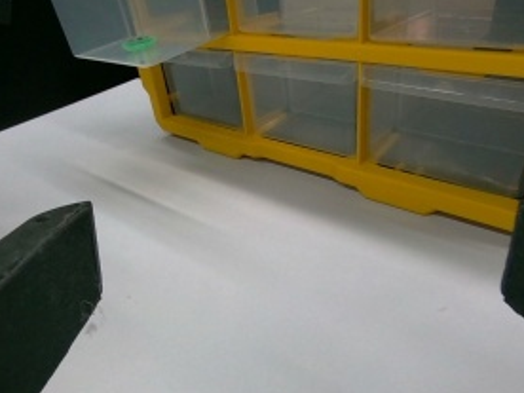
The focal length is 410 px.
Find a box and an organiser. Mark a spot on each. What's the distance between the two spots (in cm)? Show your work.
Box: at (458, 126), depth: about 27.5 cm
Organiser: at (139, 8), depth: about 30.1 cm
Gap across the image: about 23.9 cm
Depth gap = 30.1 - 27.5 = 2.6 cm
Total distance = sqrt(gap across the image^2 + depth gap^2) = sqrt(23.9^2 + 2.6^2) = 24.0 cm
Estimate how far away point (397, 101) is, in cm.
29.3
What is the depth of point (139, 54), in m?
0.31
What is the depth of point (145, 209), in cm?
35.6
